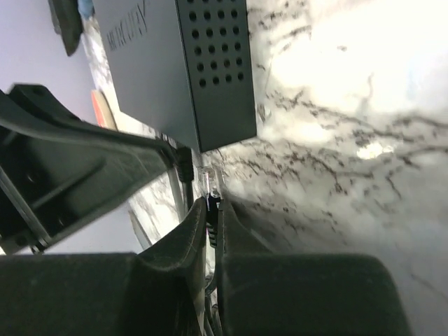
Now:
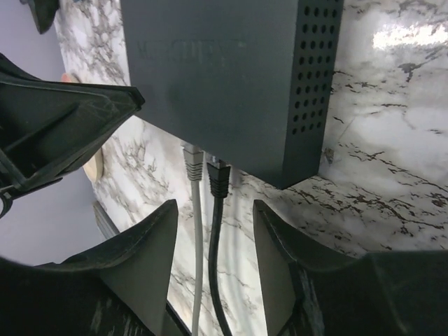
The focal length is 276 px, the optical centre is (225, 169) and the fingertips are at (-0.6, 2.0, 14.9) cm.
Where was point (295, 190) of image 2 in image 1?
[245, 161]
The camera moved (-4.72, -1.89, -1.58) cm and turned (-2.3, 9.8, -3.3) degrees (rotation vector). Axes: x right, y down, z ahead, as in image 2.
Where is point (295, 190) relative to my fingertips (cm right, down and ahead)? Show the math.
In image 1: (245, 161)
Lens distortion: small
Without the rotation = (245, 161) rotated by (2.3, -9.8, 3.3) degrees = (198, 150)
Disparity in x = 198 - 295 = -97 px
Pixels from centre = 198 - 225 = -27 px
Depth = (focal length * move right - pixels from centre * move ahead) / disparity = (276 * (-4.72) - (-27) * (-1.58)) / (-97) = (-1302.72 - 42.66) / (-97) = -1345.38 / (-97) = 13.9 cm
Right of the camera = (x - centre x) * depth / focal length = (295 - 225) * 13.9 / 276 = 3.5 cm
Down from the camera = (y - centre y) * depth / focal length = (190 - 169) * 13.9 / 276 = 1.1 cm
Offset = (right, down, depth) - fingertips = (3.5, 1.1, 13.9) - (-0.6, 2.0, 14.9) = (4.1, -0.9, -1.0) cm
Between the fingers? maybe
